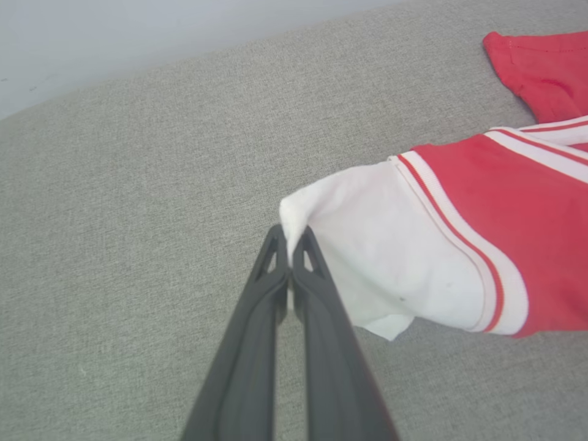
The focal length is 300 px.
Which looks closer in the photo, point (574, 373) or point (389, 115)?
point (574, 373)

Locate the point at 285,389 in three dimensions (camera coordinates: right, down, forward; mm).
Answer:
(-5, 98, 176)

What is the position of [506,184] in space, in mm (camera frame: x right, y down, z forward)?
(140, -24, 190)

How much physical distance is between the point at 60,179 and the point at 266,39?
9.25 inches

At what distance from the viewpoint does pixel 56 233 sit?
0.232m

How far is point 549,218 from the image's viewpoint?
178 mm

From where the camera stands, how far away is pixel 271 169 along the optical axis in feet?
0.756

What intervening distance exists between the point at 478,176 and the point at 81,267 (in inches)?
11.21

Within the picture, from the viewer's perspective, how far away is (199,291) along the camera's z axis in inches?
7.93

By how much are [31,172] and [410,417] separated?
0.351m

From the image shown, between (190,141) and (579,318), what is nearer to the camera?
(579,318)

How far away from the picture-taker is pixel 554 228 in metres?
0.176

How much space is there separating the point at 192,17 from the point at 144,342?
0.440m

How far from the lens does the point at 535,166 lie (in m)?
0.194

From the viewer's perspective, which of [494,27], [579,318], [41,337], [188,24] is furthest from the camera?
[188,24]

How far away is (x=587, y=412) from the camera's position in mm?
159

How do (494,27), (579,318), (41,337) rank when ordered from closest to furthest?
1. (579,318)
2. (41,337)
3. (494,27)

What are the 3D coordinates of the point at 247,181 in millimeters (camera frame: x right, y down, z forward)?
(-36, -30, 229)

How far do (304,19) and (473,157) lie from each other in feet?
1.284

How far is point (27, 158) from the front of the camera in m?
0.272

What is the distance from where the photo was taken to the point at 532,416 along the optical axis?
0.161 m

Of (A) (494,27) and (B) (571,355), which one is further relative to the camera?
(A) (494,27)

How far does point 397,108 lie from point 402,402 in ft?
0.696
